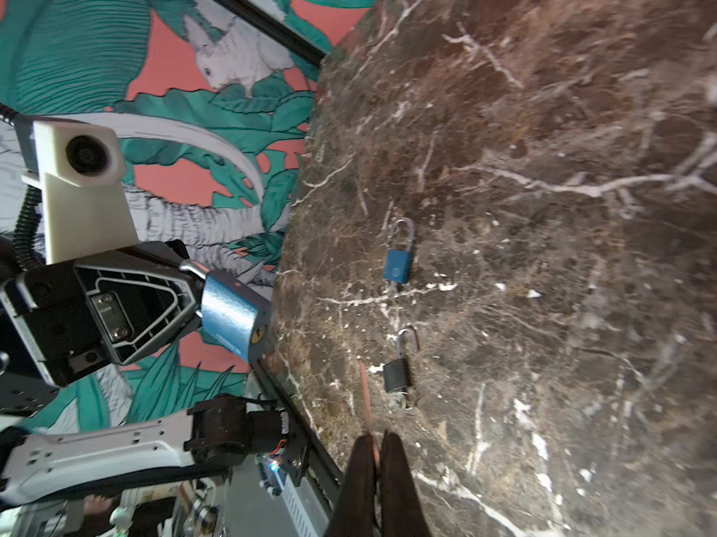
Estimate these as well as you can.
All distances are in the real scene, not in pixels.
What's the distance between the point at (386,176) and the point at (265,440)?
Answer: Roughly 431 millimeters in a straight line.
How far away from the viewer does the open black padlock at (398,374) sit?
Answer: Roughly 318 millimeters.
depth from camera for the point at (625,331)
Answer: The camera is 171 millimeters from the point at (625,331).
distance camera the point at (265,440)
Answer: Roughly 488 millimeters from the viewpoint.
